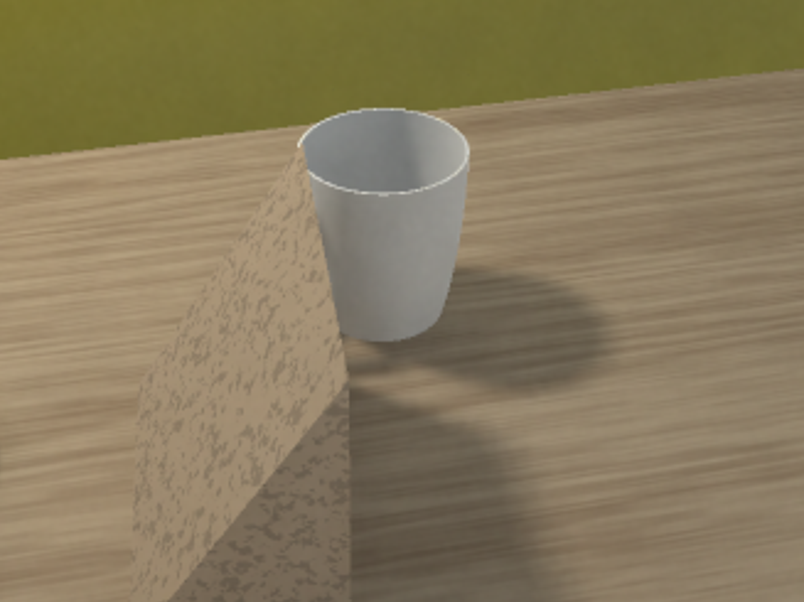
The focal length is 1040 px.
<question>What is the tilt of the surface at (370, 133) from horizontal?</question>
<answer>roughly 89 deg</answer>
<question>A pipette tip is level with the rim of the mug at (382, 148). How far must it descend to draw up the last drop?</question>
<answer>roughly 7.4 centimeters</answer>
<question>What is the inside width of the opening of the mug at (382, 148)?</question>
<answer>roughly 6.9 centimeters</answer>
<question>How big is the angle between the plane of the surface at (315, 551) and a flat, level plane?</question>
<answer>roughly 90 deg</answer>
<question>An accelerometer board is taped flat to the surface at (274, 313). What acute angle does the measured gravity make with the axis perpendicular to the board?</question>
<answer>roughly 56 deg</answer>
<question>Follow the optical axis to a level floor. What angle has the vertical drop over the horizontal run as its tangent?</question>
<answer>roughly 38 deg</answer>
